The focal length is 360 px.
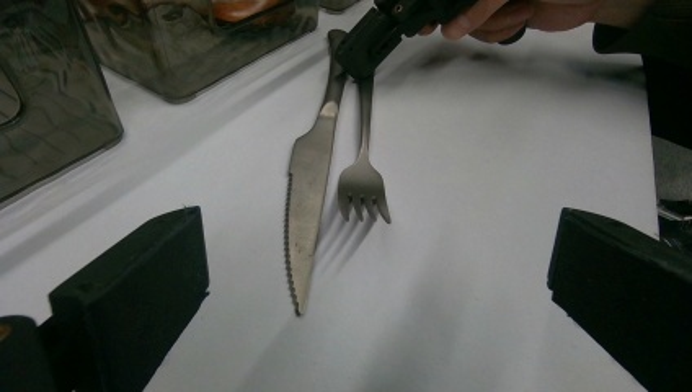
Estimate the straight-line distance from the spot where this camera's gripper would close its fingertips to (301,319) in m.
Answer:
0.05

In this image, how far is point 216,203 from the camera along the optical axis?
6.42 inches

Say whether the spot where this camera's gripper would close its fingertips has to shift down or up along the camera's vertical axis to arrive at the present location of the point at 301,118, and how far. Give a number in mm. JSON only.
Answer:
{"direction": "up", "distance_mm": 54}

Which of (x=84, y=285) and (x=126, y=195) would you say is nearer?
(x=84, y=285)

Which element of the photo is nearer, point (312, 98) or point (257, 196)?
point (257, 196)

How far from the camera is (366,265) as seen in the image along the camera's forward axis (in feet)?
0.50

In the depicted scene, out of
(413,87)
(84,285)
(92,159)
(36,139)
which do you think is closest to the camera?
(84,285)

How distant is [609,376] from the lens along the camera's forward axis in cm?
13.5

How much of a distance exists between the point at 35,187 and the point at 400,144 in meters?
0.18

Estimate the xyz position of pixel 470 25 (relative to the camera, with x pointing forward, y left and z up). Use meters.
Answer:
(0.214, -0.076, 0.104)

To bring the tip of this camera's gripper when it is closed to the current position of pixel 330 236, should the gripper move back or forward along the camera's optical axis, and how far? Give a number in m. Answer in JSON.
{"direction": "forward", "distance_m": 0.046}

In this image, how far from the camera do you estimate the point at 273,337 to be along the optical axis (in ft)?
0.42

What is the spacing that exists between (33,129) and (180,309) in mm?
123

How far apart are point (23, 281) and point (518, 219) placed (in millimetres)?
214

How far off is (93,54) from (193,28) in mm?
53

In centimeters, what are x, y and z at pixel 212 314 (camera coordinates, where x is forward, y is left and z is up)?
(13.0, 4.9, -4.4)

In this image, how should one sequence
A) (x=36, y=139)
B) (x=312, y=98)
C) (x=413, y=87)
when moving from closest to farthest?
(x=36, y=139) < (x=312, y=98) < (x=413, y=87)

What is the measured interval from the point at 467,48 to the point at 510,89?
6.2 cm

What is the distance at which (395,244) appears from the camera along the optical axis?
0.16 m

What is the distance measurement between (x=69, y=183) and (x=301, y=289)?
11.7 cm

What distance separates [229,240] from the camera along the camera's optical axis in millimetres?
151

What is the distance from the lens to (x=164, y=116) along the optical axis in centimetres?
19.7

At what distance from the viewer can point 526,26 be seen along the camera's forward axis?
0.27 m

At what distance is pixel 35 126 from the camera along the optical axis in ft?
0.47

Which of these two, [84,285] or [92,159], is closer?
[84,285]

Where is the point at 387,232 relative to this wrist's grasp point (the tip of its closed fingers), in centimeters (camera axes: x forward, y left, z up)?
(5.2, -1.0, -1.0)

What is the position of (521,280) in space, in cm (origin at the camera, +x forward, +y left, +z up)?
(15.8, -7.9, -3.8)
